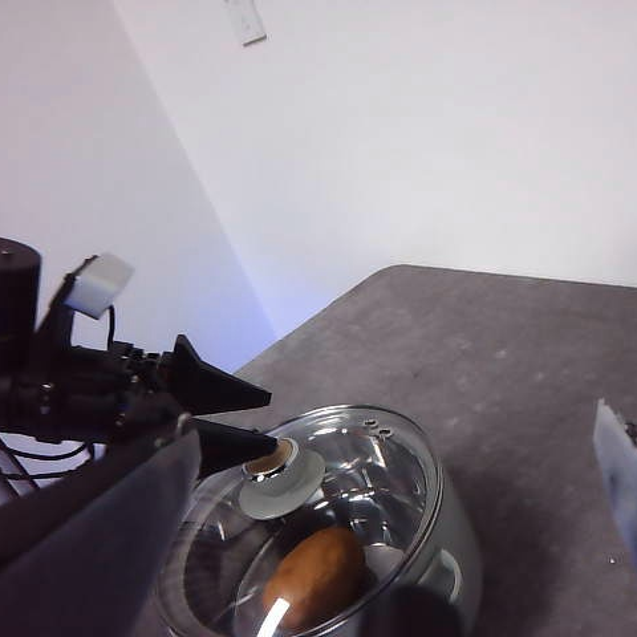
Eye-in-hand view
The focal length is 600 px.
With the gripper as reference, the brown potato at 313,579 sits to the left.
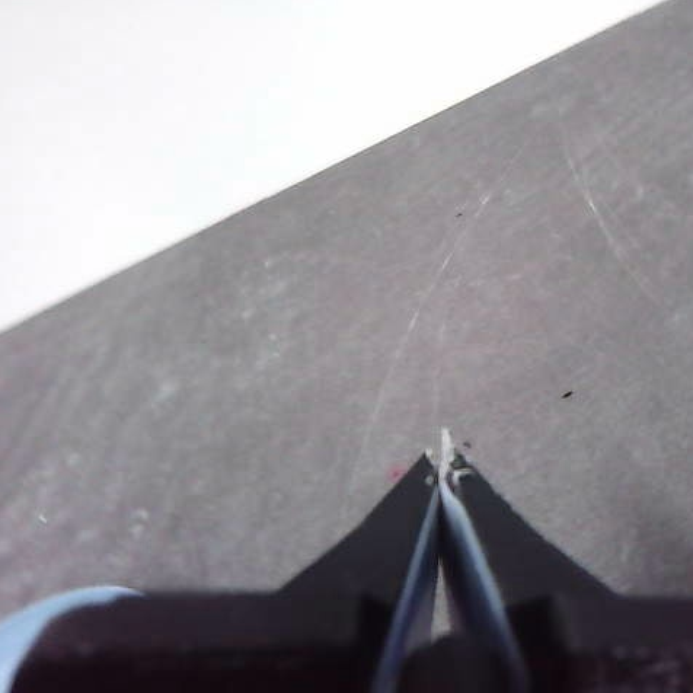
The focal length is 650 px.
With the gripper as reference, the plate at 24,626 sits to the left.
